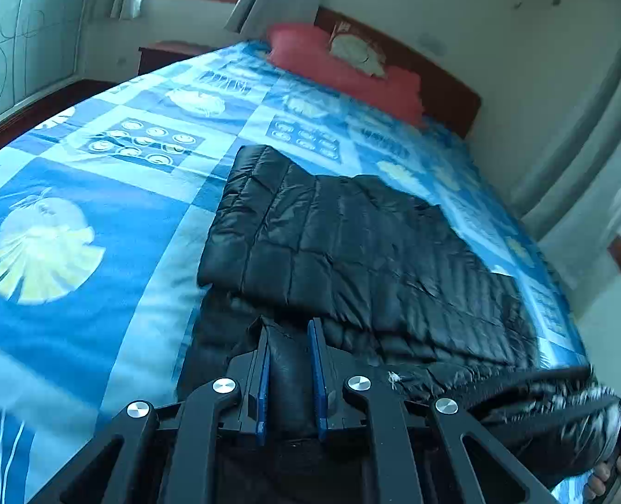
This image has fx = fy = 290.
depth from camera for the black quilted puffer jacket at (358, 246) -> 28.9 centimeters
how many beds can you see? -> just one
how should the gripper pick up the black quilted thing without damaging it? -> pinch a fold gently, lift slowly
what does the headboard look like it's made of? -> It looks like it's made of dark brown wood.
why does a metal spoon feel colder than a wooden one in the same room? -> Metal conducts heat away from your hand faster than wood does.
